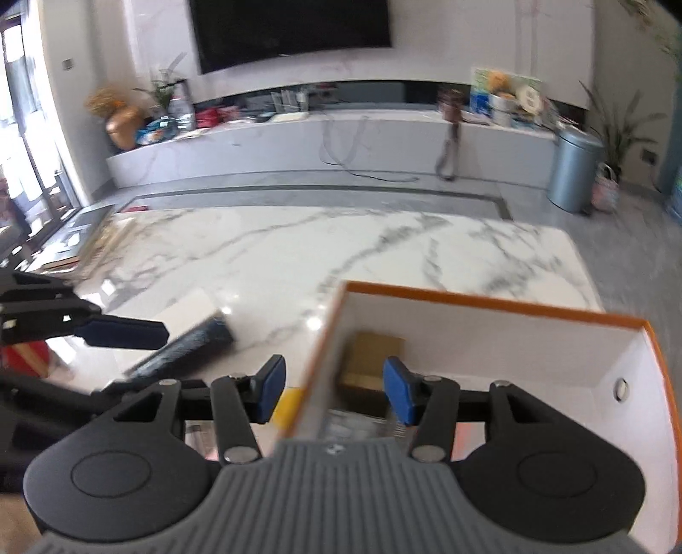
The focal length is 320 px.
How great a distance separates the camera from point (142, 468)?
1.79 inches

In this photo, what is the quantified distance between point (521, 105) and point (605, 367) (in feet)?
5.443

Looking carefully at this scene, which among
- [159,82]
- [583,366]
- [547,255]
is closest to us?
[583,366]

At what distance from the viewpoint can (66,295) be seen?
0.423ft

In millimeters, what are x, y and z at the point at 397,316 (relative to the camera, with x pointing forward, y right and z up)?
(264, 51, -25)

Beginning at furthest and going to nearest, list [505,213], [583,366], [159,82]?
[159,82] > [505,213] > [583,366]

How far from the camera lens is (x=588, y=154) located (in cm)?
103.2

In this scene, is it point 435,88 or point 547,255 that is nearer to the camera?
point 547,255

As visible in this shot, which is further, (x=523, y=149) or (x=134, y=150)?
(x=134, y=150)

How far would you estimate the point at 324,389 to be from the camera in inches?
9.18

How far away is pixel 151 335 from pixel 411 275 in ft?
1.124

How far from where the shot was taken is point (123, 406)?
67mm

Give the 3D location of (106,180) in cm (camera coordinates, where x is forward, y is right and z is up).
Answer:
(217.0, -202.4, 93.5)

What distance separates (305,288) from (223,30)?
1894 mm

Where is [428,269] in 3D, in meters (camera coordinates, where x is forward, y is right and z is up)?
(0.434, 0.129, 0.024)

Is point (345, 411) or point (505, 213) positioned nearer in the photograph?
point (345, 411)

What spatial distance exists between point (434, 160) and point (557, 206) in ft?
2.305

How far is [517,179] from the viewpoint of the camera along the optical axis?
1.457m

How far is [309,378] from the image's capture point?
20.1 centimetres

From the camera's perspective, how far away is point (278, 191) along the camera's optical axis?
159.7cm

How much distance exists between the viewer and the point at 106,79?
169.1 cm

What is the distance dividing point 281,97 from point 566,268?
1.809 meters

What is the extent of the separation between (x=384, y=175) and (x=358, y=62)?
691 mm
